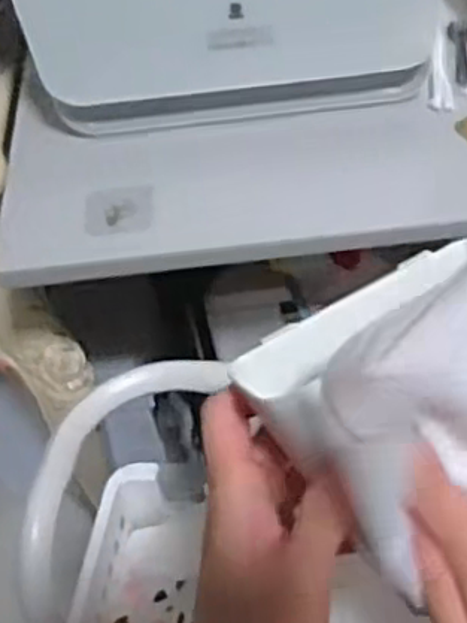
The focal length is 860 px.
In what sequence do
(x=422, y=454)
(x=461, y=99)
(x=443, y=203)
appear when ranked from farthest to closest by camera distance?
(x=461, y=99)
(x=443, y=203)
(x=422, y=454)

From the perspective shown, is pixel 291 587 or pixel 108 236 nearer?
pixel 291 587

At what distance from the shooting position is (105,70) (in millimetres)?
741

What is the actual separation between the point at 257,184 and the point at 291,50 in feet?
0.371

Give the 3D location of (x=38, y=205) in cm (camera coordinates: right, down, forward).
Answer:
(-15.7, -8.4, 75.2)

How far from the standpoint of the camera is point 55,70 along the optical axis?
2.420 ft

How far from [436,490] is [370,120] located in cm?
58.2

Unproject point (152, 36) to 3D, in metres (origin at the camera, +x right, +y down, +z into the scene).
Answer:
(-0.060, -0.216, 0.729)

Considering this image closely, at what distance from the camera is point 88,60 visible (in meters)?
0.734

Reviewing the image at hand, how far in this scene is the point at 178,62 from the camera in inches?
29.25

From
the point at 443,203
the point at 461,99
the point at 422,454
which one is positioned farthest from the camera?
the point at 461,99

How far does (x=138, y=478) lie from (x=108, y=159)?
362 mm

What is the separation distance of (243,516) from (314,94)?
1.916 ft

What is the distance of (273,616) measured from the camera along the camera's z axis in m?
0.286

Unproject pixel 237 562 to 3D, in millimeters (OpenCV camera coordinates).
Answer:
(2, 87, 294)

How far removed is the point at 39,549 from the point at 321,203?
41.7 centimetres

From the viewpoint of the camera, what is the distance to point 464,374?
10.03 inches

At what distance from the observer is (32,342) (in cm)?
92.8

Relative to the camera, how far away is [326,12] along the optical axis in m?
0.718

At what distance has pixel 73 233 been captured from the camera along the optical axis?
73.8 centimetres

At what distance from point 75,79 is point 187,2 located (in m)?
0.110

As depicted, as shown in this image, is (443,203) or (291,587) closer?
(291,587)
